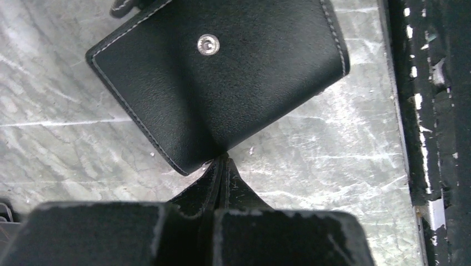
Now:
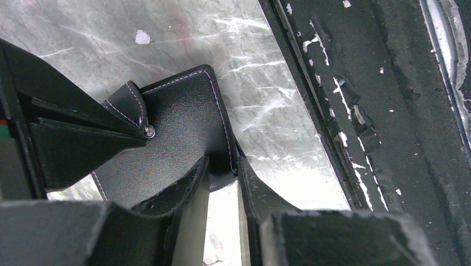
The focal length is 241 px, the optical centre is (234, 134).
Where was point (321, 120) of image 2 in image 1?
[399, 80]
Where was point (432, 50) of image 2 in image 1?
out of view
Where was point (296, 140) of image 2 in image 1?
[370, 101]
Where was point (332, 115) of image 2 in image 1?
[413, 75]
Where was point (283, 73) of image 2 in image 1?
[373, 23]
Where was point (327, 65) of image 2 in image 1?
[423, 16]
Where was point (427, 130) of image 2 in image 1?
out of view
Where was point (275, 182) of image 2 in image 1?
[339, 147]
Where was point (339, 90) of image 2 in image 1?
[427, 46]
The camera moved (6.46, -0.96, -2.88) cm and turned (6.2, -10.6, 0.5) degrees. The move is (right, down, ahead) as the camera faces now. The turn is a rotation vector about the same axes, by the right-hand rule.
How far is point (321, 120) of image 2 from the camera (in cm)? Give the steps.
In image 1: (399, 80)
Lens distortion: small
Corrected for the turn = (399, 80) rotated by (-6.2, 10.6, -0.5) degrees = (470, 99)
Disparity in x = 470 − 321 = 149 px
Pixels from centre = 470 − 234 = 236 px
Depth = (focal length × move right − pixels from centre × move ahead) / disparity = (241 × 6.46 − 236 × (-2.88)) / 149 = (1556.86 − (-679.68)) / 149 = 2236.54 / 149 = 15.0 cm
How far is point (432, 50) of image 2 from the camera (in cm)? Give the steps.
In image 1: out of view, so can't triangulate
Depth by eye ≈ 12.7 cm
